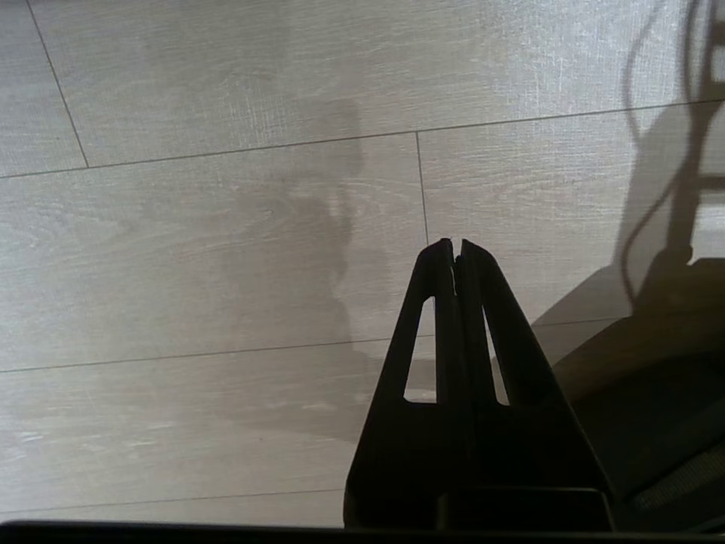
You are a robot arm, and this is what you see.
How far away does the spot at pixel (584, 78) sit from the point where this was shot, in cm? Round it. 38 cm
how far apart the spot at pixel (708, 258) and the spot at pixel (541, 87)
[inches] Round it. 9 in
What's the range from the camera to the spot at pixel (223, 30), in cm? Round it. 40 cm
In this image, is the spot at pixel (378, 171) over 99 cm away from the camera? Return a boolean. False
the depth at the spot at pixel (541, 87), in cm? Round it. 38 cm
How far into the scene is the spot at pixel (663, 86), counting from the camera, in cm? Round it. 37 cm
